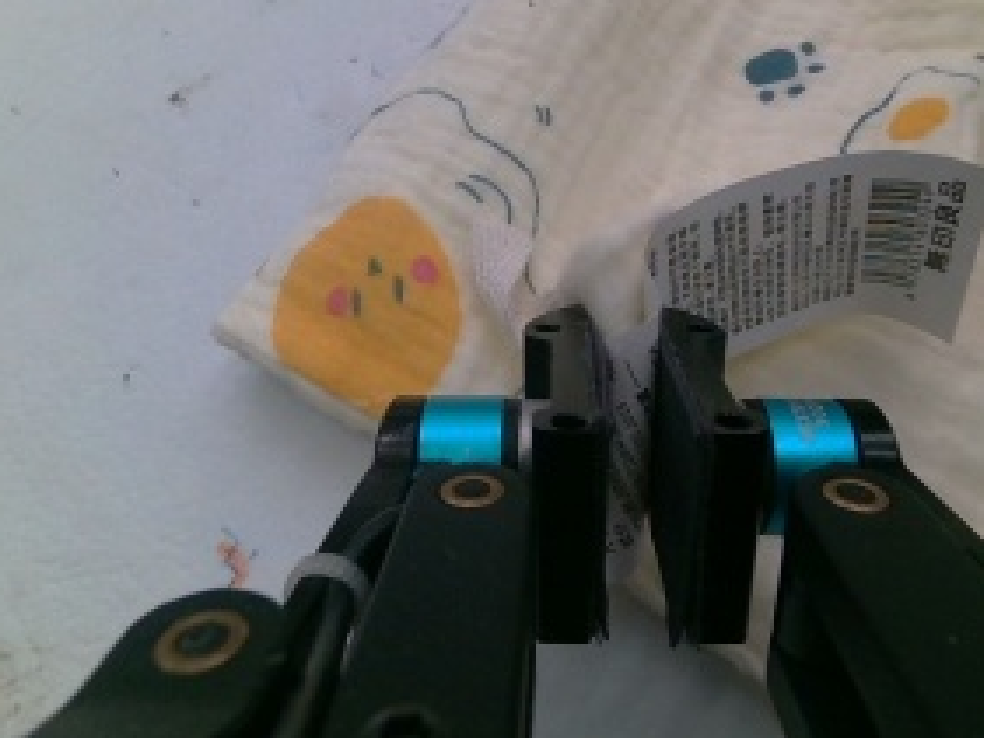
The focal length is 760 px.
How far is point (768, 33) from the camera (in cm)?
17.1
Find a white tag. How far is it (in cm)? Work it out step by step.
Pixel: (817, 250)
Edge pixels: (648, 264), (980, 241)
Span in pixels = sqrt((980 - 648)^2 + (264 - 241)^2) = 333 px
Actual span: about 4.4 cm
Distance from the camera = focal length * actual span / span in pixels = 760 * 4.4 / 333 = 10.0 cm
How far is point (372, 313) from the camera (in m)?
0.135
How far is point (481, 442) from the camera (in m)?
0.081
